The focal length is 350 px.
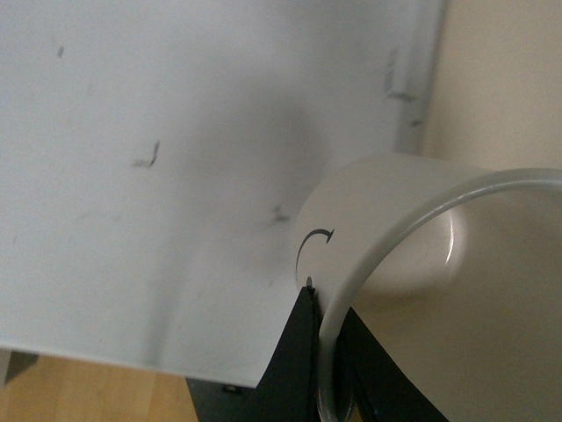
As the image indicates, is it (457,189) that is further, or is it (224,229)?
(224,229)

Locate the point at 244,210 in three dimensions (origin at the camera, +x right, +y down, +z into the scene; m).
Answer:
(-0.023, -0.003, 0.221)

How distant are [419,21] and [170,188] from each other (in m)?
0.196

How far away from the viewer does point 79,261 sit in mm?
211

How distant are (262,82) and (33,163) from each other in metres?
0.148

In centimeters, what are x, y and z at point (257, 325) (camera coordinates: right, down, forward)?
(-1.4, 6.9, 22.1)

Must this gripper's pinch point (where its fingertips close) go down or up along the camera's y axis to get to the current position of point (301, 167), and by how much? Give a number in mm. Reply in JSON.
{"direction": "up", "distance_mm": 52}

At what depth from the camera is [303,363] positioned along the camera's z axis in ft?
0.226

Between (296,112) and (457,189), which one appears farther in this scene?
(296,112)

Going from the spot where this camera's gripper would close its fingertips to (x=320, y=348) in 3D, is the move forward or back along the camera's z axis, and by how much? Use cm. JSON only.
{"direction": "back", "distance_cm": 2.4}

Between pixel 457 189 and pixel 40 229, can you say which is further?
pixel 40 229

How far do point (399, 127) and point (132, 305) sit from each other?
0.204m

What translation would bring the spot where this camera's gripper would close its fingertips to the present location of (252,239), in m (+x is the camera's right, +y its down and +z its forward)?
(-0.027, -0.007, 0.120)

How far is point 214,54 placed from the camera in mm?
220

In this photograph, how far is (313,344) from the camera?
0.074m

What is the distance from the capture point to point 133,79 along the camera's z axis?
216 millimetres

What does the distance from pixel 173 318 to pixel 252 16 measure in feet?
0.646

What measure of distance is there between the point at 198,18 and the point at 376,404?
0.234 metres

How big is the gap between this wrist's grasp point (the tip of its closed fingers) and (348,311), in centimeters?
1.8

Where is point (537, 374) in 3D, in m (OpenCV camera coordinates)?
(0.093, 0.057, 0.126)

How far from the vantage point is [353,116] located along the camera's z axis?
8.97 inches

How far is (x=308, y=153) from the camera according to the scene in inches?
8.88

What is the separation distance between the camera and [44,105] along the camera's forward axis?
210 mm

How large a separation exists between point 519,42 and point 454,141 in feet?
0.268

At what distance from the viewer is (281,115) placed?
22.4 centimetres
